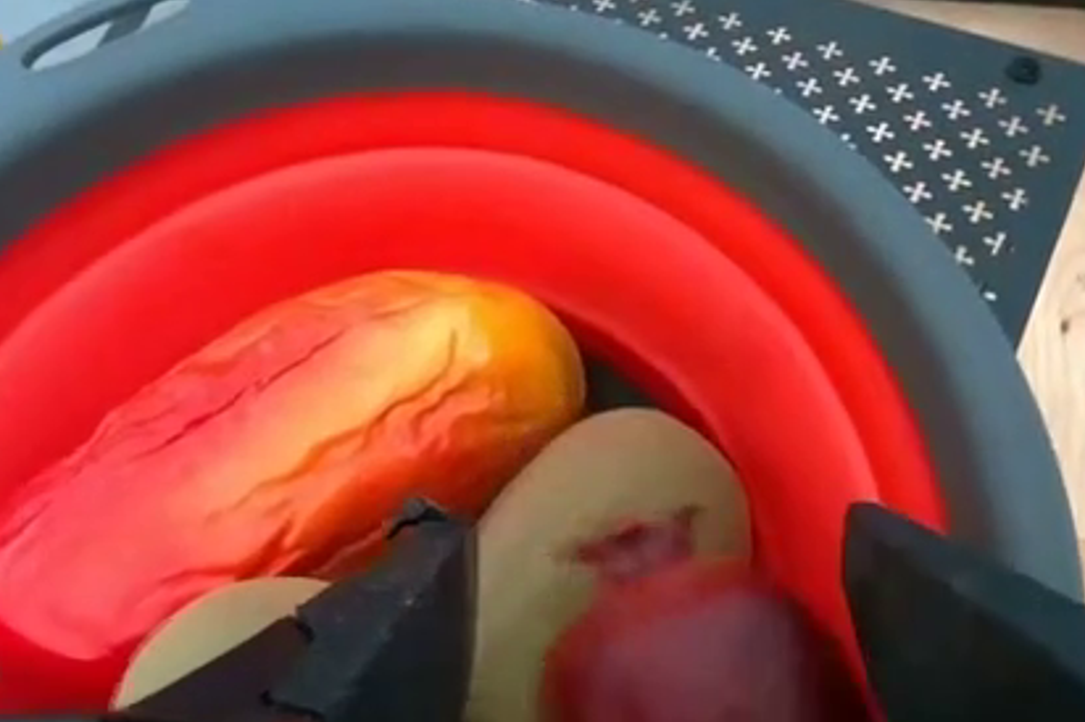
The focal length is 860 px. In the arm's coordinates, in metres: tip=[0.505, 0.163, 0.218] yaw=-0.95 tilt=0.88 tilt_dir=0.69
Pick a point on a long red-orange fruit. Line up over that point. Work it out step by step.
Long red-orange fruit: pixel (280, 472)
Spot straight below the gripper: (660, 591)
Error right in the picture ≈ -0.063 m
Error up in the picture ≈ 0.020 m
Picture right, in the arm's axes = (cos(yaw), sin(yaw)) = (cos(-0.95), sin(-0.95)) = (0.582, -0.813)
Picture up, in the arm's axes = (-sin(yaw), cos(yaw)) = (0.813, 0.582)
Move = error right × picture right + error up × picture up = -0.063 × (0.582, -0.813) + 0.020 × (0.813, 0.582) = (-0.020, 0.063) m
New position = tip + move = (0.505, 0.163) + (-0.020, 0.063) = (0.485, 0.226) m
Length of the move = √((-0.020)² + 0.063²) = 0.066 m
Lined up before moving (within 0.02 m)? 0.066 ≥ 0.02, so no
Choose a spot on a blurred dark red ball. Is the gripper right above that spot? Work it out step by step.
Blurred dark red ball: pixel (704, 710)
Spot straight below the gripper: (660, 591)
Error right in the picture ≈ 0.004 m
Error up in the picture ≈ -0.022 m
Picture right, in the arm's axes = (cos(yaw), sin(yaw)) = (cos(-0.95), sin(-0.95)) = (0.582, -0.813)
Picture up, in the arm's axes = (-sin(yaw), cos(yaw)) = (0.813, 0.582)
Move = error right × picture right + error up × picture up = 0.004 × (0.582, -0.813) + (-0.022) × (0.813, 0.582) = (-0.016, -0.016) m
New position = tip + move = (0.505, 0.163) + (-0.016, -0.016) = (0.489, 0.147) m
Length of the move = √((-0.016)² + (-0.016)²) = 0.023 m
Lined up (within 0.02 m)? 0.023 ≥ 0.02, so no
